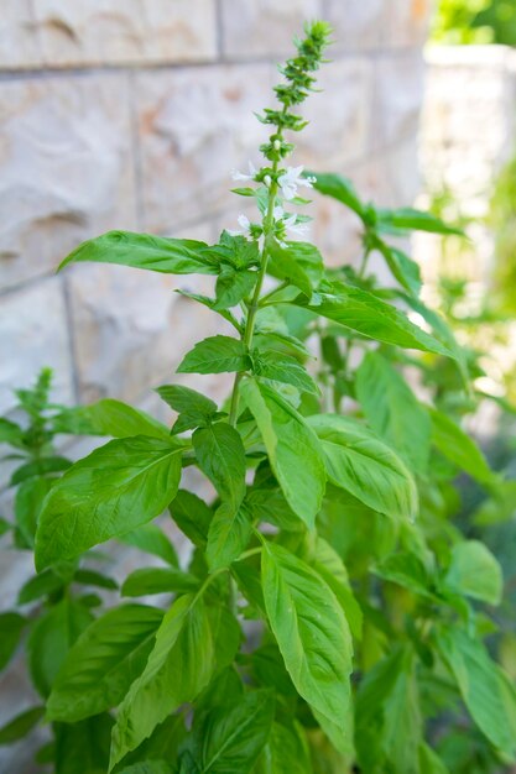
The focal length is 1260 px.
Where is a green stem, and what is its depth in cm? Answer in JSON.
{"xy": [256, 292], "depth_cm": 58.4}
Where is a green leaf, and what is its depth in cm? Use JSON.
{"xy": [308, 632], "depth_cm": 59.3}
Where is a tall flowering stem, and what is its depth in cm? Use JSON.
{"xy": [274, 170], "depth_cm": 57.5}
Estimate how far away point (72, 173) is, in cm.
83.0
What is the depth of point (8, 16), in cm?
74.7
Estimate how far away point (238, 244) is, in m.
0.581
